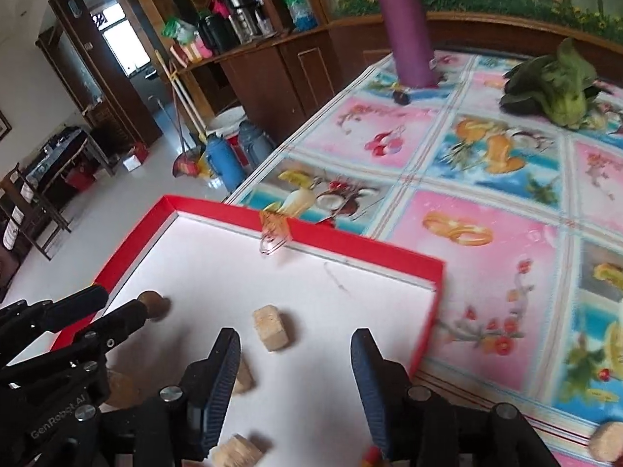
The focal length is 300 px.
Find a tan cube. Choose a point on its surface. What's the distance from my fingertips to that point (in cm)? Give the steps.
Where the fingertips would meet: pixel (297, 340), depth ≈ 12.9 cm
Tan cube: pixel (269, 327), depth ≈ 16.4 cm
Ahead = object depth - fingertip depth = 16.4 - 12.9 = 3.5 cm
Right of the fingertips ≈ -1.5 cm
Down from the fingertips ≈ 0.2 cm
Distance = √(ahead² + right² + down²) = √(3.5² + (-1.5)² + 0.2²) = 3.8 cm
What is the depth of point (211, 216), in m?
0.264
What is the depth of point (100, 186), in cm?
293.3
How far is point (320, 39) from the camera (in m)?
1.095
